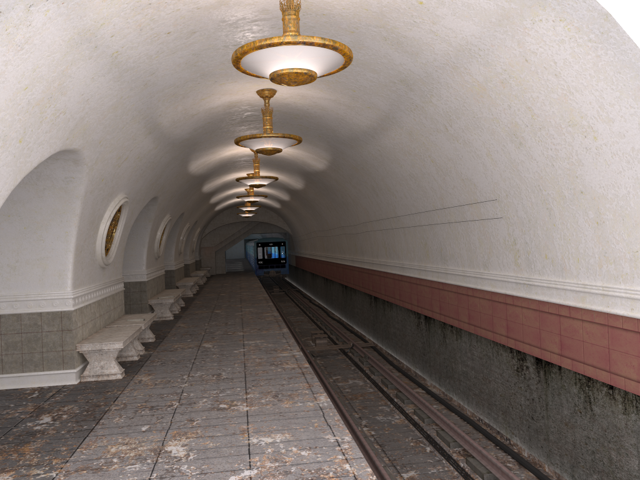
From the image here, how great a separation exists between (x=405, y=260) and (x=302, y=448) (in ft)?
22.9

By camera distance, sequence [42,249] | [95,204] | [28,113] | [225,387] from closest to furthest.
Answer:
1. [28,113]
2. [225,387]
3. [42,249]
4. [95,204]

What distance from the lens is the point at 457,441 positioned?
7205 mm

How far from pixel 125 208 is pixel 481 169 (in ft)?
19.0

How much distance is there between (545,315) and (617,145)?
2.35 metres

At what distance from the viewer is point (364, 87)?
7.35 metres

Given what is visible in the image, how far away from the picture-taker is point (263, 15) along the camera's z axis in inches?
215

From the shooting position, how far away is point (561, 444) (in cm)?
620

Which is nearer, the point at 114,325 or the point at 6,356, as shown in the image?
the point at 6,356

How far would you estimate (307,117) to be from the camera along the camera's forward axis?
9.66 metres

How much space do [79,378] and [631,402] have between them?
6596 mm

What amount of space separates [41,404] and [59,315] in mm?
1285

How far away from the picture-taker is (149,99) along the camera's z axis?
21.7 feet

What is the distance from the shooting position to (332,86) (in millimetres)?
7708

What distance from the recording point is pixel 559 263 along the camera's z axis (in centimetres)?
587

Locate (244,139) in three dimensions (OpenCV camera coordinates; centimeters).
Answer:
(-107, -143, 785)

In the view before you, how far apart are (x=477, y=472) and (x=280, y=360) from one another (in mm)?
3172

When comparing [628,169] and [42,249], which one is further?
[42,249]

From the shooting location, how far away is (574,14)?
3.96 m

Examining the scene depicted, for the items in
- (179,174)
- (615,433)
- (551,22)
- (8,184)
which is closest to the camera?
(551,22)

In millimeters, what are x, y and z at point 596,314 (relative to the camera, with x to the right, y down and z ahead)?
(2663, 713, 5338)

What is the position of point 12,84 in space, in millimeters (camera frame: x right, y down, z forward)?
(-2238, -1134, 4029)

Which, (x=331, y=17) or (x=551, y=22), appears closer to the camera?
(x=551, y=22)
